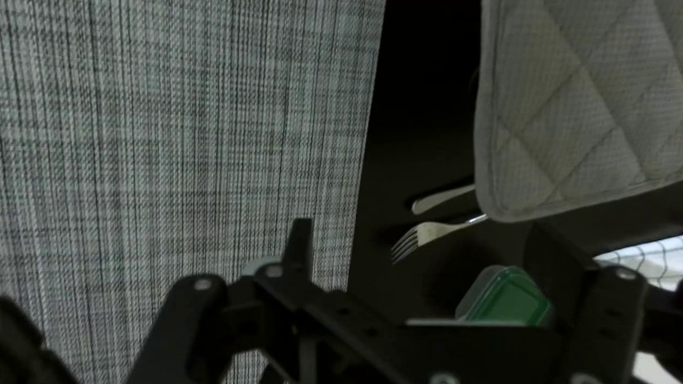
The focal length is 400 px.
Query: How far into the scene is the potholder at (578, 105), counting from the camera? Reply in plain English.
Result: The camera is 22.3 cm from the potholder at (578, 105).
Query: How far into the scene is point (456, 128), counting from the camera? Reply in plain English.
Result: The camera is 33.4 cm from point (456, 128).
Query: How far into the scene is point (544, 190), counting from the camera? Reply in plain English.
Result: The camera is 24.0 cm from point (544, 190).
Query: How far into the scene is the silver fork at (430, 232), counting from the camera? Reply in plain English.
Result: The camera is 36.1 cm from the silver fork at (430, 232).
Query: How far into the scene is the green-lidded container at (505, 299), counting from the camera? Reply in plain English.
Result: The camera is 37.9 cm from the green-lidded container at (505, 299).
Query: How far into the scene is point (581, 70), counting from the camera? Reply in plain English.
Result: The camera is 21.5 cm from point (581, 70).
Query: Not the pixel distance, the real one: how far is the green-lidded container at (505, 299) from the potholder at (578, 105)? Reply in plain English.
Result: That's roughly 21.9 cm.
